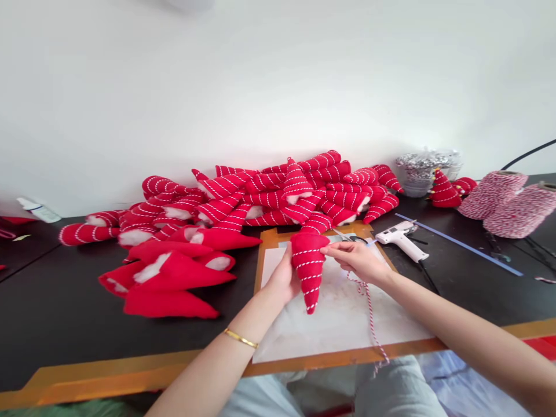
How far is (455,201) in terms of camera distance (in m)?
0.482

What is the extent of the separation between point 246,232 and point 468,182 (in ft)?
2.522

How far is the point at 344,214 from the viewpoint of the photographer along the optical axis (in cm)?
48.0

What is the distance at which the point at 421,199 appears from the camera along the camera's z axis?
59.1 centimetres

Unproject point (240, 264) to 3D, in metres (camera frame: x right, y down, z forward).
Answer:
(-0.088, 0.182, 0.466)

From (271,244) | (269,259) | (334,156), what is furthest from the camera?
(334,156)

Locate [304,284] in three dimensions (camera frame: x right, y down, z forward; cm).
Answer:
(4.6, 17.3, 30.8)

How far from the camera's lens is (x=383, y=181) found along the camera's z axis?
58.6cm

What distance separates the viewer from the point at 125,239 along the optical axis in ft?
1.844

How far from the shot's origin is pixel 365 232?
1.538ft

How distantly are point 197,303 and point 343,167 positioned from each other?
1.751ft

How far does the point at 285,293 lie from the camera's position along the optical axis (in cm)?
31.5

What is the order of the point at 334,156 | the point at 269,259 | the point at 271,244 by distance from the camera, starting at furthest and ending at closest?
the point at 334,156
the point at 271,244
the point at 269,259

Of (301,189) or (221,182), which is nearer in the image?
(301,189)

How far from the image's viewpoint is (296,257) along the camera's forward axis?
1.069ft

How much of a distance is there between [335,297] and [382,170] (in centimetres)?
53.8

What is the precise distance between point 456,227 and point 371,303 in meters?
0.395

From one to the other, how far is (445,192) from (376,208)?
0.760 feet

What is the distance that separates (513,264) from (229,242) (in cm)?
62.5

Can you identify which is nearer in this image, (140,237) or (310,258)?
(310,258)

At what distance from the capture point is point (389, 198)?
50.6 cm

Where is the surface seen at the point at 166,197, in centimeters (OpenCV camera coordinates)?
(-30.3, -4.1, 57.6)
